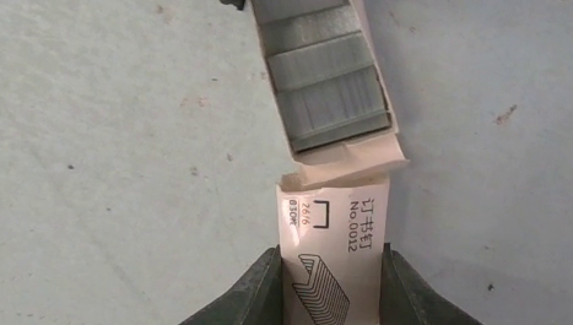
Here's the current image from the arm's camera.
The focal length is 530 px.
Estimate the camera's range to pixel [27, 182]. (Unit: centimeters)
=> Around 15.3 centimeters.
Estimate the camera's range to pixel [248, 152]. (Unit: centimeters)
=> Around 15.0 centimeters.
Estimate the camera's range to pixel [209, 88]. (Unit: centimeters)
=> Around 14.6 centimeters.
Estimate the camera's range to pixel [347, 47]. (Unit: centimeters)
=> Around 13.5 centimeters.
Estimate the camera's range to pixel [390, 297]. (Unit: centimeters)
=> Around 11.3 centimeters.
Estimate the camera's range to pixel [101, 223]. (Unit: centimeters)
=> Around 15.5 centimeters.
